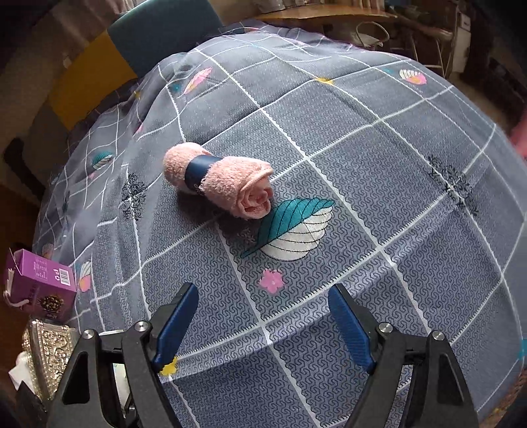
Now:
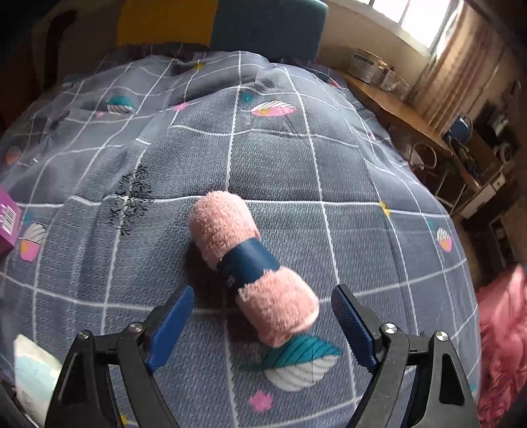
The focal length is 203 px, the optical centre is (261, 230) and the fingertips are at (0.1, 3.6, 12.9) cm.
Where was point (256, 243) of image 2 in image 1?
[204, 156]
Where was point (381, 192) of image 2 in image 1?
[316, 72]
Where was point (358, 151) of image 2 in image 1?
[278, 59]
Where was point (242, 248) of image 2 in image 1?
[192, 163]
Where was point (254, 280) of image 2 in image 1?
[205, 174]
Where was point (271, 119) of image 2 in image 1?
[198, 87]
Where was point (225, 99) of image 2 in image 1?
[161, 100]
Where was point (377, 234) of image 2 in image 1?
[321, 99]
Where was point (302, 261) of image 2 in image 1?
[259, 152]
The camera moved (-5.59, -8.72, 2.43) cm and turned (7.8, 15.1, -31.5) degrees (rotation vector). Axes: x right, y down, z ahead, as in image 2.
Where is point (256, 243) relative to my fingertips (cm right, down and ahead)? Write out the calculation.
Same point in image 1: (204, 156)
Lens distortion: too large to triangulate
Estimated depth ≈ 14.4 cm
Right of the camera = (x − centre x) × depth ÷ focal length = (256 − 261) × 14.4 ÷ 203 = -0.4 cm
Down from the camera = (y − centre y) × depth ÷ focal length = (243 − 230) × 14.4 ÷ 203 = 0.9 cm
From the fingertips = (right, down, depth) − fingertips = (-0.4, 0.9, 14.4) − (0.1, 3.6, 12.9) = (-0.5, -2.7, 1.5) cm
Between the fingers? no
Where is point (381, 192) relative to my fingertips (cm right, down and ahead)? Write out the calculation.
Same point in image 1: (316, 72)
Lens distortion: too large to triangulate
Estimated depth ≈ 25.9 cm
Right of the camera ≈ 17.8 cm
Down from the camera ≈ -5.7 cm
From the fingertips = (right, down, depth) − fingertips = (17.8, -5.7, 25.9) − (0.1, 3.6, 12.9) = (17.7, -9.3, 13.0) cm
Between the fingers? no
